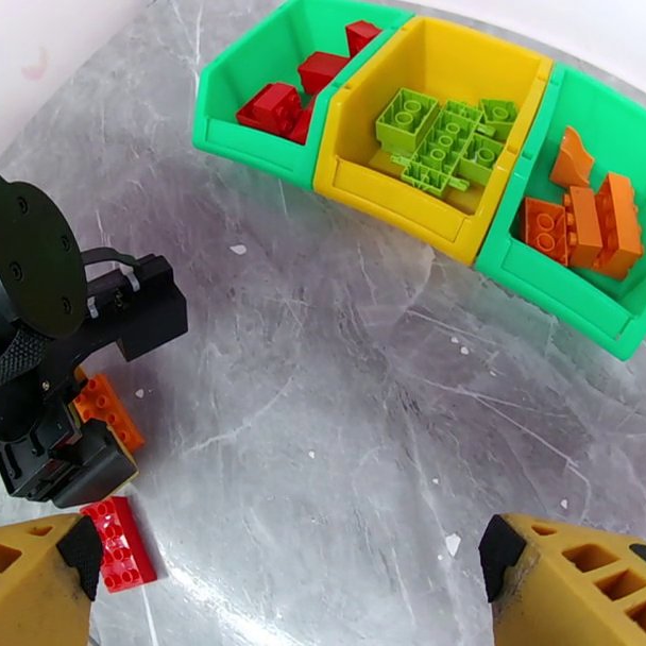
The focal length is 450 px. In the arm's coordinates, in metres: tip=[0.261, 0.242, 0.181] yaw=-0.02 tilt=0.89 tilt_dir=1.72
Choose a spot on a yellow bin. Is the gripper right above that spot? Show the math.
Yellow bin: pixel (383, 198)
Going straight down, the gripper lands at: (353, 518)
Offset right in the image: about 0.034 m
Offset up in the image: about 0.189 m
Image right, in the arm's axes = (cos(yaw), sin(yaw)) = (cos(-0.02), sin(-0.02)) = (1.000, -0.020)
Image up, in the arm's axes = (-sin(yaw), cos(yaw)) = (0.020, 1.000)
Move = offset right * image right + offset up * image up = 0.034 * (1.000, -0.020) + 0.189 * (0.020, 1.000) = (0.038, 0.188) m
New position = tip + move = (0.261, 0.242) + (0.038, 0.188) = (0.299, 0.430) m
Length of the move = sqrt(0.038^2 + 0.188^2) = 0.192 m
Lined up (within 0.02 m)? 0.192 >= 0.02, so no
